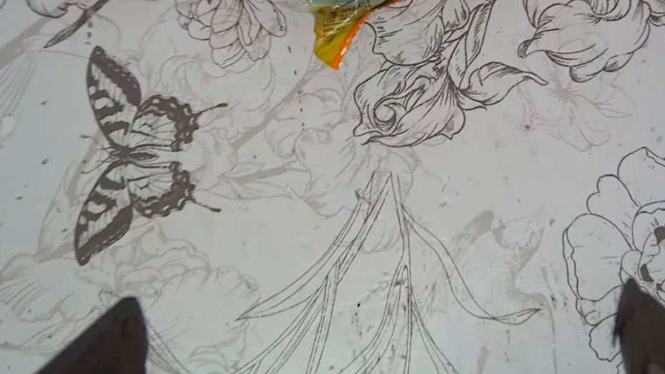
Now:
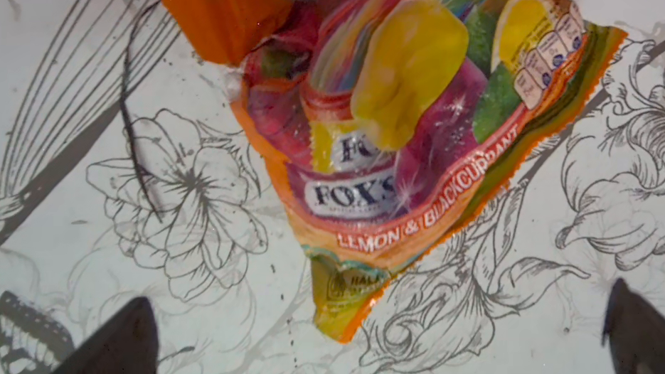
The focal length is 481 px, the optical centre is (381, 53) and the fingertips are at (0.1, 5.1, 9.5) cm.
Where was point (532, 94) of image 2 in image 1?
out of view
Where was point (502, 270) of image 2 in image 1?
[472, 70]
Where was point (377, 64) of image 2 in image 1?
out of view
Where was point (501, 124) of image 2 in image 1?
out of view
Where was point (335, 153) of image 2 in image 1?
out of view
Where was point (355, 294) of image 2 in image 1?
[344, 18]
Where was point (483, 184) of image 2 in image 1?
out of view
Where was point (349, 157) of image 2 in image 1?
out of view
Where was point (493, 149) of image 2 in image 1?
out of view
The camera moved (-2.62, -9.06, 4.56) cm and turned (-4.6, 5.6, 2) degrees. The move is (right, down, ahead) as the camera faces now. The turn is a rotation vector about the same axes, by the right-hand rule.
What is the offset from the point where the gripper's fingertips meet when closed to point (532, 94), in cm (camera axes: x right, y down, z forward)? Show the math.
Same point in image 1: out of view, so can't triangulate
Depth: about 15.3 cm
Right of the camera = (x - centre x) * depth / focal length = (532 - 381) * 15.3 / 481 = 4.8 cm
Down from the camera = (y - centre y) * depth / focal length = (94 - 53) * 15.3 / 481 = 1.3 cm
From the fingertips = (right, down, depth) - fingertips = (4.8, 1.3, 15.3) - (0.1, 5.1, 9.5) = (4.7, -3.8, 5.8) cm
Between the fingers? no
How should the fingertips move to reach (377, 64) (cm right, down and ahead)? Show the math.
Same point in image 1: out of view, so can't triangulate
Depth: about 12.5 cm
Right of the camera = (x - centre x) * depth / focal length = (377 - 381) * 12.5 / 481 = -0.1 cm
Down from the camera = (y - centre y) * depth / focal length = (64 - 53) * 12.5 / 481 = 0.3 cm
From the fingertips = (right, down, depth) - fingertips = (-0.1, 0.3, 12.5) - (0.1, 5.1, 9.5) = (-0.2, -4.8, 3.0) cm
Between the fingers? no
